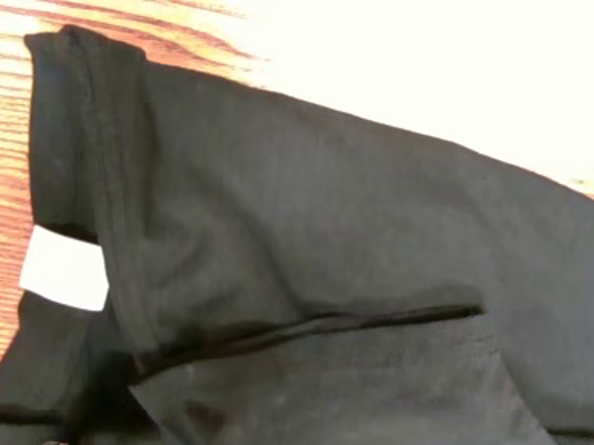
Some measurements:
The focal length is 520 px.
<question>I'm curious how wide the white label at (63, 277) is. (Unit: mm) Return JSON.</question>
<answer>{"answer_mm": 33}</answer>
<question>What distance separates the fabric at (394, 327) from the white label at (63, 277), in mm? Return JSON.</question>
<answer>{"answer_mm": 141}</answer>
